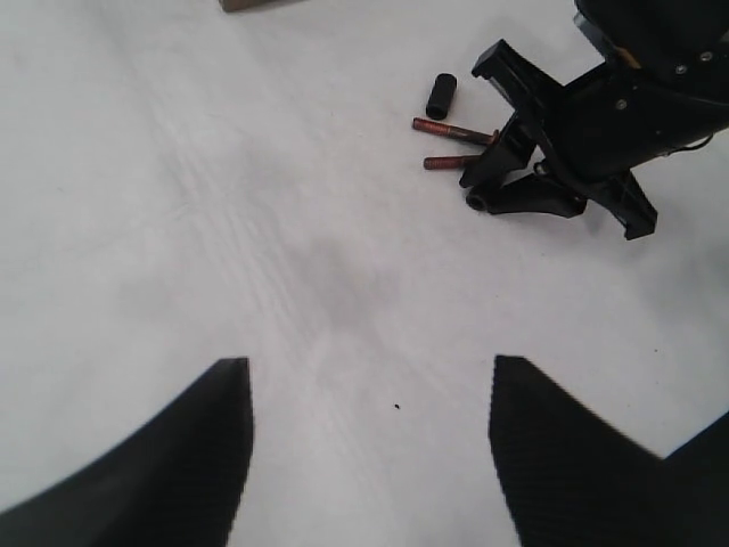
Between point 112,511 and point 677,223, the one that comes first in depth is point 112,511.
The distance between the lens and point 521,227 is 16.6 inches.
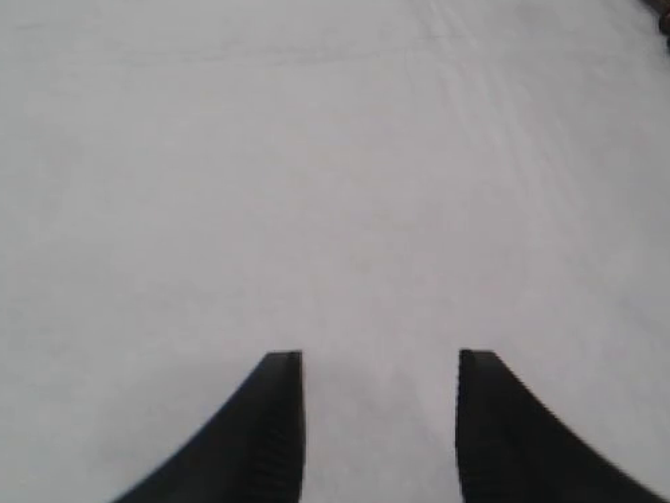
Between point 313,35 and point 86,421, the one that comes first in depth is point 86,421.
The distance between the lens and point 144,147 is 10.0 inches.
